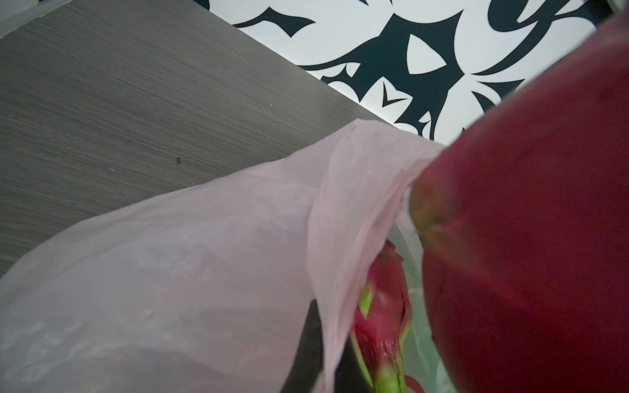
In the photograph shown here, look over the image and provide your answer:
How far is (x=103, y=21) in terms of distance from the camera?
0.975ft

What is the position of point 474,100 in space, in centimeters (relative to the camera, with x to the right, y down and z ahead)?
(40.6, -21.8, 58.9)

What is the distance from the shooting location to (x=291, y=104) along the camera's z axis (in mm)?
422

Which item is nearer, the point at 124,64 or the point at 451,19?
the point at 124,64

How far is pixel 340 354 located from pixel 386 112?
62.8cm

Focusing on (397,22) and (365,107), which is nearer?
(397,22)

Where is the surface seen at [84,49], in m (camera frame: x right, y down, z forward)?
(-0.290, -0.157, 0.266)

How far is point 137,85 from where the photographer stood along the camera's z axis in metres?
0.278

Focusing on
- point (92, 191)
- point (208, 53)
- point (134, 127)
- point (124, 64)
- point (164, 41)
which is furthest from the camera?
point (208, 53)

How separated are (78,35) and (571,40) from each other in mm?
872

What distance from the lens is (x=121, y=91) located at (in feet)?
0.867

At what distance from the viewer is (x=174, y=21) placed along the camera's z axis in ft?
1.204

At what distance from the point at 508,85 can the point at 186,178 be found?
0.734 meters

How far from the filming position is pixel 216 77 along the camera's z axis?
0.356m

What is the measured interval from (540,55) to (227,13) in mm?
700

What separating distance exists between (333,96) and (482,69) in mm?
366

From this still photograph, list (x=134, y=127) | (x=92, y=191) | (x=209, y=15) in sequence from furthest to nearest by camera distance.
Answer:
(x=209, y=15) → (x=134, y=127) → (x=92, y=191)

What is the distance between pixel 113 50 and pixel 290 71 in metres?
0.283

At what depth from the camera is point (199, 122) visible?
0.299 m

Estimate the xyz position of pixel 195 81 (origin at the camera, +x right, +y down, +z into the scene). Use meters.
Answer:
(-0.191, -0.150, 0.330)

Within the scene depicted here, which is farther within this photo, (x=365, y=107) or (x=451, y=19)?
(x=365, y=107)

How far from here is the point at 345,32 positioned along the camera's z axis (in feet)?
1.566

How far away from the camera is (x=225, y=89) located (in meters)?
0.353
